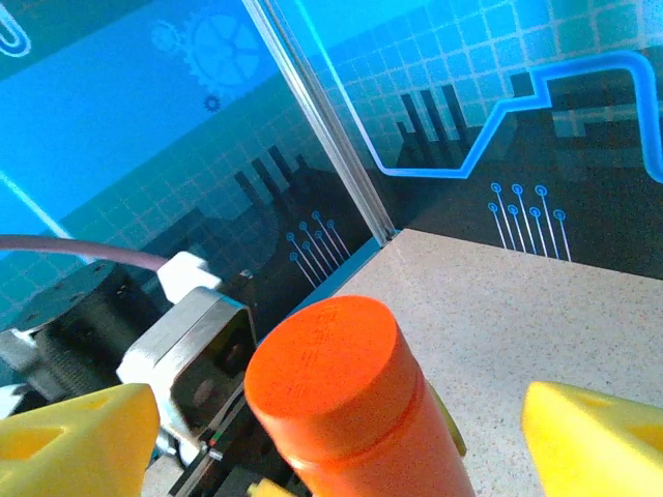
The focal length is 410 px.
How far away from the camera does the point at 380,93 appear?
681 millimetres

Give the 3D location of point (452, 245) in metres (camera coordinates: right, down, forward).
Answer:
(0.226, -0.013, 0.771)

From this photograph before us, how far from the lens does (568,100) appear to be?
1.483 ft

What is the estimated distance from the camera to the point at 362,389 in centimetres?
9.8

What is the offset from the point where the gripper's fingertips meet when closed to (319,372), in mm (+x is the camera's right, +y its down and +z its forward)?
(-5, -3, 15)

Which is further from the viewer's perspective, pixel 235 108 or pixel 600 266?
pixel 235 108

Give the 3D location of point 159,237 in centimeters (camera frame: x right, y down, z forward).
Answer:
(-30.6, -2.7, 71.2)

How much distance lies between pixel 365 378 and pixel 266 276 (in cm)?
75.0

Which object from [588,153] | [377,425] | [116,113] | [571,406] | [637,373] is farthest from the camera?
[116,113]

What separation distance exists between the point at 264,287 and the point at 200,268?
0.67m

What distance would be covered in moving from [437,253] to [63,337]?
673mm

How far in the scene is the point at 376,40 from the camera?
0.61m

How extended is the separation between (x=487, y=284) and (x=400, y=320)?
152 mm

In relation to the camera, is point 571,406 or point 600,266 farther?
point 600,266

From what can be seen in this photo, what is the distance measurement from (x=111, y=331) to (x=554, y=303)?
55.0 cm

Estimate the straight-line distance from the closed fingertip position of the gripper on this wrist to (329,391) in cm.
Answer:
0.8

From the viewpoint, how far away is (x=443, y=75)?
55.9 centimetres

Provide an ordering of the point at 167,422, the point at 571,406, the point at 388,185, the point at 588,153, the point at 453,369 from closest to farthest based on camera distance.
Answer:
the point at 571,406
the point at 167,422
the point at 588,153
the point at 453,369
the point at 388,185

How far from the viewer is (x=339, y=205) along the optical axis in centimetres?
90.1

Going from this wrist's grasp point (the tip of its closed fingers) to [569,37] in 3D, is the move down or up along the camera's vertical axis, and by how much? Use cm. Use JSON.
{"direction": "up", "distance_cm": 25.4}

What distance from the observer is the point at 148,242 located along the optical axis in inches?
27.70

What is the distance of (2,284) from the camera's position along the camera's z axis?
60.3 cm

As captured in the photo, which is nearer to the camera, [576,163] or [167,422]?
[167,422]

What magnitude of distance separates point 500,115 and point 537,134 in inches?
2.09

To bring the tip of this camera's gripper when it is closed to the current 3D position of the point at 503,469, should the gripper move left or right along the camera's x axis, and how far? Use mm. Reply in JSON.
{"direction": "right", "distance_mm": 180}

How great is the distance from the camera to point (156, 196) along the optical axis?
0.70 meters

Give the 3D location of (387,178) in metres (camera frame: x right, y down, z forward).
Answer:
(0.113, -0.152, 0.833)
